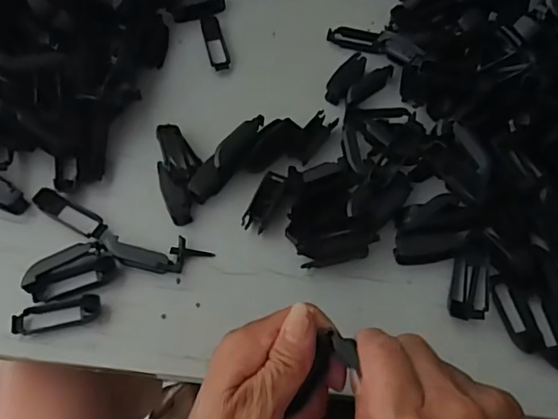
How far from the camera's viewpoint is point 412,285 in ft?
1.224

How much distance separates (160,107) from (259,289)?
17.4 centimetres

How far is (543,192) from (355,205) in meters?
0.139

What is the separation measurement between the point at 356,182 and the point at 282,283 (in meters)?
0.092

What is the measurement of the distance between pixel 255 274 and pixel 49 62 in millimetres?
212

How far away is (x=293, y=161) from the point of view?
0.417 metres

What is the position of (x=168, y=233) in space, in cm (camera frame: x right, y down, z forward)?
(-7.8, 1.7, 39.0)

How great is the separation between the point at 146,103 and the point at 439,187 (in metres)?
0.244

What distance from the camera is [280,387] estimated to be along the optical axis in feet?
0.813

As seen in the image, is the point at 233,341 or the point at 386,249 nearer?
the point at 233,341

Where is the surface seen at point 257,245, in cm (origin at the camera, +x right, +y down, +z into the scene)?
(-1.5, 2.5, 38.8)

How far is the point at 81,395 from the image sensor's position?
0.447 meters

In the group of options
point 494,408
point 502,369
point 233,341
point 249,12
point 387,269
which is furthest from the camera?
point 249,12

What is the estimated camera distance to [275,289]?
37.4 cm

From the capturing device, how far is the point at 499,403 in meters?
0.220

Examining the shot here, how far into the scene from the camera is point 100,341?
362 millimetres

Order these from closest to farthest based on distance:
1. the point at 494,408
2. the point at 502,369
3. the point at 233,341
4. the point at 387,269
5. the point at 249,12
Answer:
the point at 494,408, the point at 233,341, the point at 502,369, the point at 387,269, the point at 249,12

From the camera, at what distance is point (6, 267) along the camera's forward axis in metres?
0.387

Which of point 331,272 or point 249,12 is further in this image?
point 249,12

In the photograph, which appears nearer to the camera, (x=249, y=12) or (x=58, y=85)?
(x=58, y=85)

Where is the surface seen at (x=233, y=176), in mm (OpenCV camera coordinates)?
(-34, -25, 412)

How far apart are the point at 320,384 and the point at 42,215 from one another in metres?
0.248

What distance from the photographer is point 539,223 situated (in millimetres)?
375
